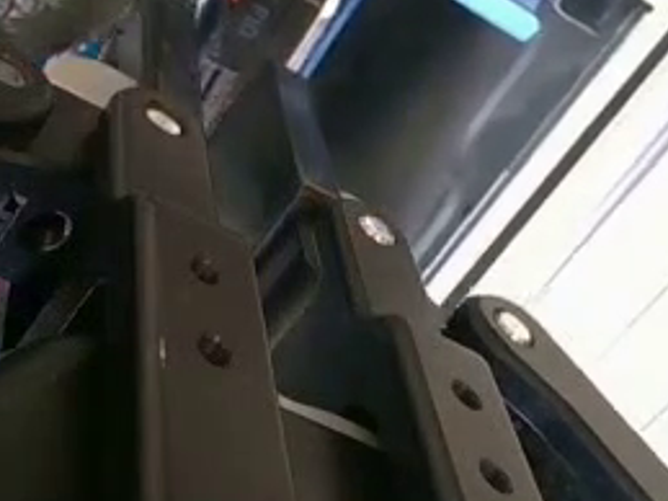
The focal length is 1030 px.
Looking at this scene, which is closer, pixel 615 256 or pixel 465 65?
pixel 465 65

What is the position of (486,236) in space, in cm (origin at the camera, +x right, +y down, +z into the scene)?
(2.9, -0.3, 21.0)

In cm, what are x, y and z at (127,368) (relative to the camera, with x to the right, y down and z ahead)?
(-1.6, 0.9, 8.2)

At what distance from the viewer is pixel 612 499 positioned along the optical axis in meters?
0.11

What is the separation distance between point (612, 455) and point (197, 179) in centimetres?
5.1

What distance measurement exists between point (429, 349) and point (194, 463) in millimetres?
36

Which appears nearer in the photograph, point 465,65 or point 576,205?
point 465,65

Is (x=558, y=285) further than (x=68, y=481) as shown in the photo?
Yes

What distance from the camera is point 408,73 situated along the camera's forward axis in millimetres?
286

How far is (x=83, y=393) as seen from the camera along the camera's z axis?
8.3 centimetres

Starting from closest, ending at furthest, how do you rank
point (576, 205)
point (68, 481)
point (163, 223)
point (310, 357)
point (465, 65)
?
point (68, 481) < point (163, 223) < point (310, 357) < point (465, 65) < point (576, 205)

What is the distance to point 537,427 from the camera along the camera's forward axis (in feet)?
0.38

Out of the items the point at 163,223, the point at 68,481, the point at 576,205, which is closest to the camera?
the point at 68,481

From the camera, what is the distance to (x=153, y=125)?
0.381ft

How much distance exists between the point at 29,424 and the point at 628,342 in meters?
0.38

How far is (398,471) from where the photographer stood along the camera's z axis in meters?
0.09

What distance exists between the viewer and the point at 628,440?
115mm

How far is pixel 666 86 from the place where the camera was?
0.37m

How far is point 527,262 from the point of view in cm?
41.2

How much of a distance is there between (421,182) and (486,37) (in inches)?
1.52

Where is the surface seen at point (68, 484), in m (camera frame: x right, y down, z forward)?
(-0.020, 0.017, 0.076)

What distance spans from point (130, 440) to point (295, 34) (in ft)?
0.46

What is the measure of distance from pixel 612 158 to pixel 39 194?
1.024ft
